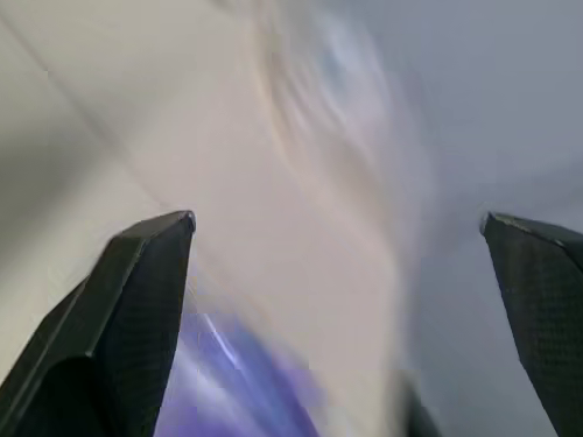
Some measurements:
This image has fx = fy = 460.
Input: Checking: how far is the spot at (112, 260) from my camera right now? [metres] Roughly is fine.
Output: Around 0.07 m.
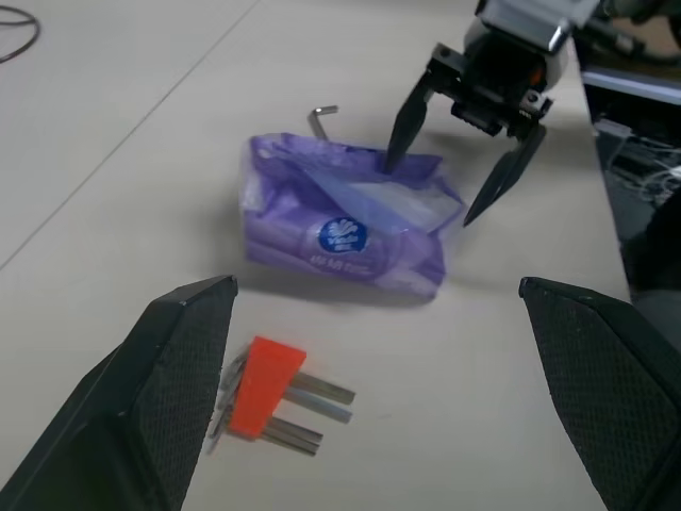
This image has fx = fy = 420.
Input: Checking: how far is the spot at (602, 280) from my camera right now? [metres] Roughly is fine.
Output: Around 0.27 m.
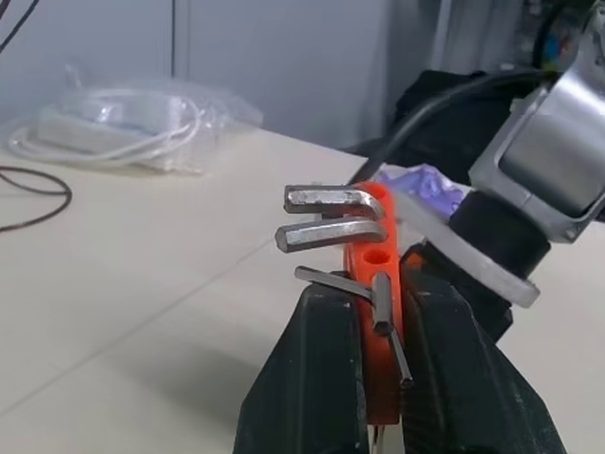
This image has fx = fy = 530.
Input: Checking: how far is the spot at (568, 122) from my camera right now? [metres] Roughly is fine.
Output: Around 0.21 m.
